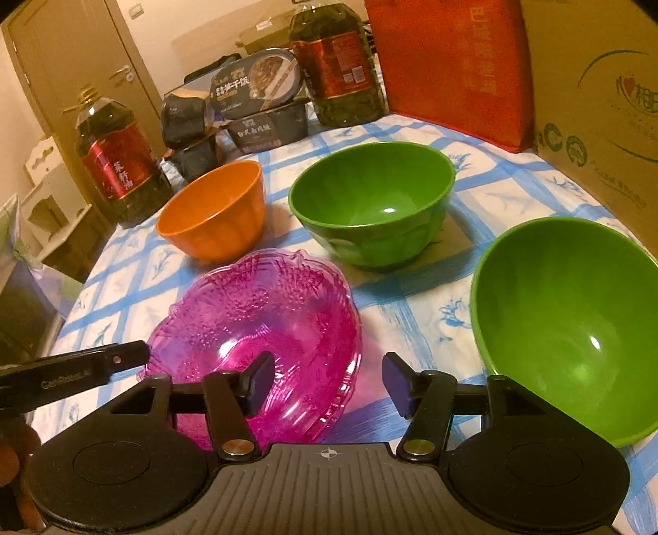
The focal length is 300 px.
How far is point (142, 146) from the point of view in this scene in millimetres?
520

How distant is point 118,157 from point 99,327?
0.35m

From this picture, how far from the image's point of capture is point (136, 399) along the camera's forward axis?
0.237 ft

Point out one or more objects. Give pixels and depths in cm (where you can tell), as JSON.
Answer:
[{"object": "green bowl", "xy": [372, 204], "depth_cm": 31.5}, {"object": "cardboard box", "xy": [601, 103]}, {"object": "orange bowl", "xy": [214, 212]}]

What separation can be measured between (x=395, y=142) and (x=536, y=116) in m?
0.24

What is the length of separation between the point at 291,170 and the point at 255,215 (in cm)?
18.7

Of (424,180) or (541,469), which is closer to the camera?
(541,469)

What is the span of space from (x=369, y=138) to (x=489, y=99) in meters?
0.22

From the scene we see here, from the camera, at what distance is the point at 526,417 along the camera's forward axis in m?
0.06

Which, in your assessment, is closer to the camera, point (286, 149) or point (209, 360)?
point (209, 360)

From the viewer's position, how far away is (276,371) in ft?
0.77

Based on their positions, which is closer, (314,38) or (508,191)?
(508,191)

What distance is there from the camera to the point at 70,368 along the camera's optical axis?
0.11 m

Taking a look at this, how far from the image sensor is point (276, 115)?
52.8 centimetres

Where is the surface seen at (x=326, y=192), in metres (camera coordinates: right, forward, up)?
(-0.001, 0.302, 0.093)

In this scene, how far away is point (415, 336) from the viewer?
0.22 m

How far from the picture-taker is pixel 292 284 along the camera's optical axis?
25.1 cm

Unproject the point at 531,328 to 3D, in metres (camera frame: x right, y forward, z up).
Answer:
(0.146, 0.183, -0.031)
